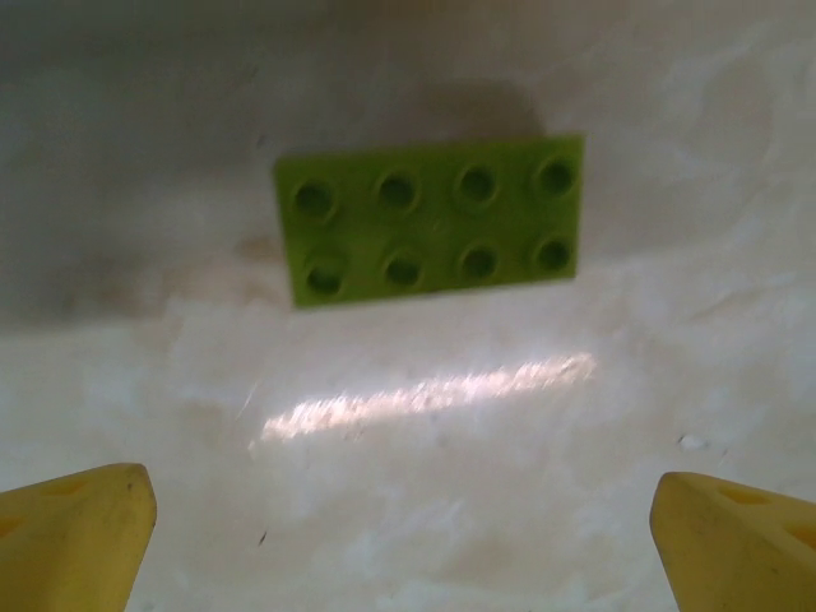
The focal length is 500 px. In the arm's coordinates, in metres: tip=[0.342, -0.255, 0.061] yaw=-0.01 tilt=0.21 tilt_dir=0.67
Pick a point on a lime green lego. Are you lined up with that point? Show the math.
Lime green lego: at (430, 219)
Spot straight below the gripper: (376, 382)
Gap right in the image ≈ 0.010 m
Gap up in the image ≈ 0.048 m
Image right, in the arm's axes = (cos(yaw), sin(yaw)) = (cos(-0.01), sin(-0.01)) = (1.000, -0.010)
Image up, in the arm's axes = (-sin(yaw), cos(yaw)) = (0.010, 1.000)
Move = gap right × image right + gap up × image up = 0.010 × (1.000, -0.010) + 0.048 × (0.010, 1.000) = (0.010, 0.048) m
New position = tip + move = (0.342, -0.255) + (0.010, 0.048) = (0.352, -0.207) m
Length of the move = √(0.010² + 0.048²) = 0.049 m
Lined up (within 0.02 m)? 0.049 ≥ 0.02, so no
